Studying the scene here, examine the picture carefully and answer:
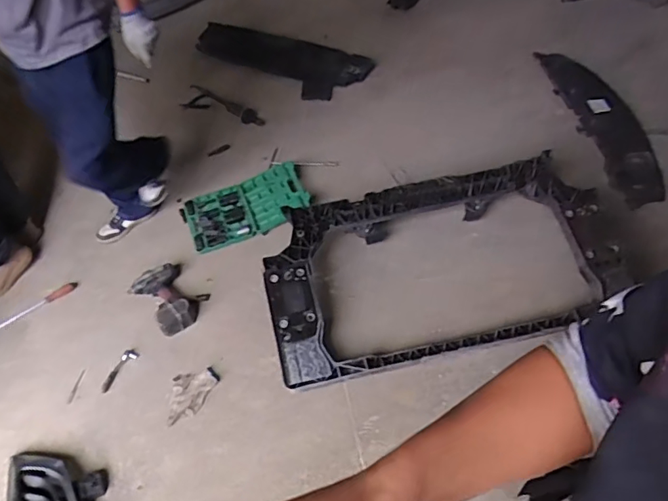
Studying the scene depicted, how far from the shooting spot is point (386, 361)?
1503 millimetres

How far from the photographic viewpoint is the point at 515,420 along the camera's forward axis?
370mm

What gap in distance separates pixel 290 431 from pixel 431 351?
466 millimetres

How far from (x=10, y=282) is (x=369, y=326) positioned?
1.321 meters

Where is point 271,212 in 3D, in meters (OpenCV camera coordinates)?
(-0.237, -0.147, 1.956)

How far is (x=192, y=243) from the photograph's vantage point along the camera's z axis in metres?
2.016

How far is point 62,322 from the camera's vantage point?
1.751 metres

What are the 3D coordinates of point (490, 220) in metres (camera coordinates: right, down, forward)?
(0.559, -0.107, 1.826)

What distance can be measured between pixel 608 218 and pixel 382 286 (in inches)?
29.70

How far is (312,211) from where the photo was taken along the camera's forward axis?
5.589ft

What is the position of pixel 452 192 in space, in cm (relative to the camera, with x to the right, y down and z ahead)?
(40.0, -19.6, 172.7)

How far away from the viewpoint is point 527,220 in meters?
1.830

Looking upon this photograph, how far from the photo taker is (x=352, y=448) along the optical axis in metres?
1.449

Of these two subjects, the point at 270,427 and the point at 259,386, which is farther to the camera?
the point at 259,386

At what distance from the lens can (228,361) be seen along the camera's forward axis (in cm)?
161.8

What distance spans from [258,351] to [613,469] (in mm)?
1418

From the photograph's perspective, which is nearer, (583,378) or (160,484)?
(583,378)

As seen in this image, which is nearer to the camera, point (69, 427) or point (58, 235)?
point (69, 427)

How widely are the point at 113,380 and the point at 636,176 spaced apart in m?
1.887

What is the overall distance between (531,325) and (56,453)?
1.425 metres

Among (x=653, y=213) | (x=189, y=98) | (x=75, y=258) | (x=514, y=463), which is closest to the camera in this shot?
(x=514, y=463)

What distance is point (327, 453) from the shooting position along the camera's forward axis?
4.719 feet

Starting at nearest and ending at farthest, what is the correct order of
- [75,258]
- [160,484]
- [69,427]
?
1. [160,484]
2. [69,427]
3. [75,258]
